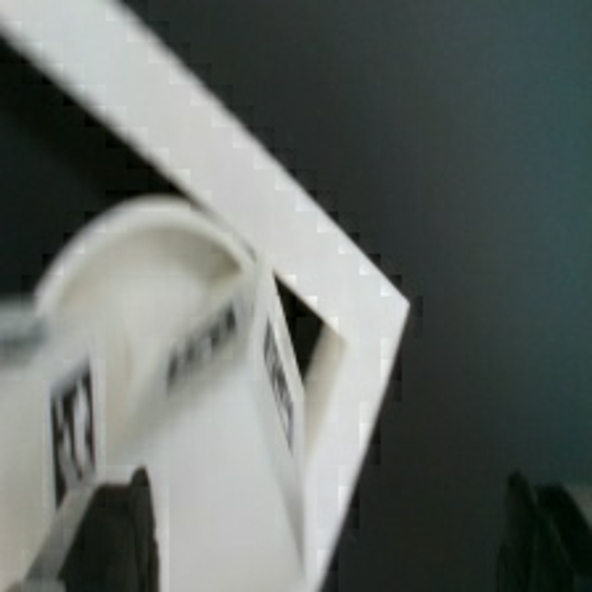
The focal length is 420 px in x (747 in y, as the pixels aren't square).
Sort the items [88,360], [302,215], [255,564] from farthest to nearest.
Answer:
[302,215]
[88,360]
[255,564]

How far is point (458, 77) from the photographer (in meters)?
0.198

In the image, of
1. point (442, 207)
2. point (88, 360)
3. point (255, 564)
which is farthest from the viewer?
point (442, 207)

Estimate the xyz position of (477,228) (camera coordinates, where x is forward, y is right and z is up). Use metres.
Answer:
(0.207, 0.087, 0.017)

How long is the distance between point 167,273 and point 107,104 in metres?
0.042

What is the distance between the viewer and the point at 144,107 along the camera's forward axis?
0.448ft

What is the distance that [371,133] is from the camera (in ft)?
0.621

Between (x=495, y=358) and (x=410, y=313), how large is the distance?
51mm

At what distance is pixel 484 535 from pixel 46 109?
233 millimetres

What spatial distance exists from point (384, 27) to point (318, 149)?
0.141ft

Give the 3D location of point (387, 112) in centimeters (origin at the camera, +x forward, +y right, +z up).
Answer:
(19.0, 4.0, 4.6)

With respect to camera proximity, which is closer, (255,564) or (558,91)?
(255,564)

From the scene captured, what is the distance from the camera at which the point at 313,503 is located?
0.165 metres

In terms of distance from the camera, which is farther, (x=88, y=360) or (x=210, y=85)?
(x=210, y=85)

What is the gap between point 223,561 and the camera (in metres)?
0.092

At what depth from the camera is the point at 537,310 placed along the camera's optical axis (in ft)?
0.723

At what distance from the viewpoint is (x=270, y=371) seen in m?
0.114

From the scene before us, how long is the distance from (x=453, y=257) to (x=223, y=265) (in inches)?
4.50

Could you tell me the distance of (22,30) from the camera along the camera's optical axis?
12.6 cm

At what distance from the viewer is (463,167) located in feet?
0.664

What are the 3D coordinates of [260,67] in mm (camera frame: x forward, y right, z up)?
(175, -17, 53)

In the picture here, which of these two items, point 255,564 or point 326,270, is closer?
point 255,564

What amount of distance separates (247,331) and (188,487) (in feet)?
0.084
